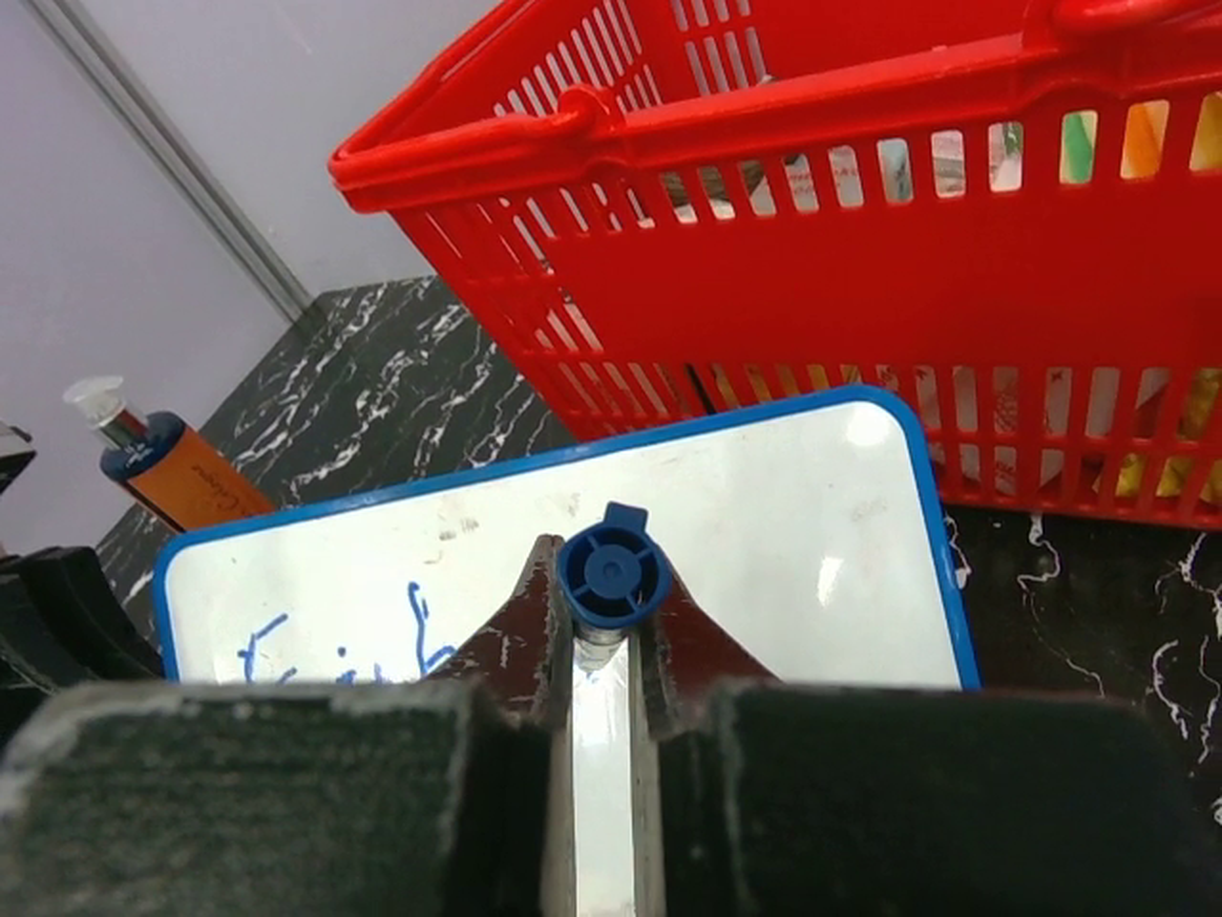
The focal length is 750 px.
Q: How wide is the blue end cap from the gripper's point of view? In inches, please. Just the number.
A: 0.5
Q: Which is closer: the blue end cap, the whiteboard seen at (795, 514)?
A: blue end cap
